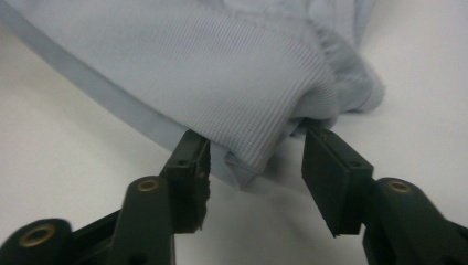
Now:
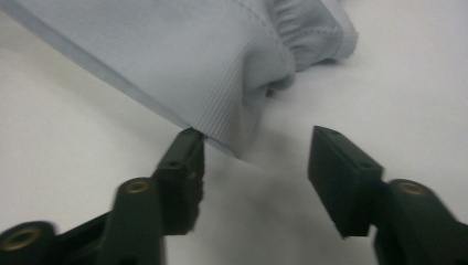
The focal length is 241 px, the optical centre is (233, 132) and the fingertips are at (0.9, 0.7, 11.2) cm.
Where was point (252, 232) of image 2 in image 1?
out of view
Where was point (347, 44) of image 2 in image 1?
[375, 95]
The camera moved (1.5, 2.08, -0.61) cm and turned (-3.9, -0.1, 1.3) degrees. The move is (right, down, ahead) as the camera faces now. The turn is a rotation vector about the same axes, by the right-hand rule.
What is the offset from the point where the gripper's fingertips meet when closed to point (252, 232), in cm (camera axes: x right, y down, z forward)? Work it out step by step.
Same point in image 1: out of view, so can't triangulate
Estimated depth ≈ 12.8 cm
Right of the camera = (x - centre x) × depth / focal length = (252 - 233) × 12.8 / 241 = 1.0 cm
Down from the camera = (y - centre y) × depth / focal length = (232 - 132) × 12.8 / 241 = 5.3 cm
Offset = (right, down, depth) - fingertips = (1.0, 5.3, 12.8) - (0.9, 0.7, 11.2) = (0.1, 4.6, 1.6) cm
Would closing now pinch that exact spot? no
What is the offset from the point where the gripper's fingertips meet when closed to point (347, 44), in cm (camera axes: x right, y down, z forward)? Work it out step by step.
Same point in image 1: (375, 95)
Lens distortion: small
Corrected for the turn = (375, 95) rotated by (3.9, 0.1, -1.3) degrees = (376, 75)
Parallax in y = 75 - 44 = 31 px
Pixels from centre = 75 - 132 = -57 px
Depth = (focal length × move down - pixels from centre × move ahead) / parallax = (241 × 2.08 - (-57) × (-0.61)) / 31 = (501.28 - 34.77) / 31 = 466.51 / 31 = 15.0 cm
Right of the camera = (x - centre x) × depth / focal length = (347 - 233) × 15.0 / 241 = 7.1 cm
Down from the camera = (y - centre y) × depth / focal length = (44 - 132) × 15.0 / 241 = -5.5 cm
Offset = (right, down, depth) - fingertips = (7.1, -5.5, 15.0) - (0.9, 0.7, 11.2) = (6.2, -6.2, 3.8) cm
Would closing now pinch that exact spot? no
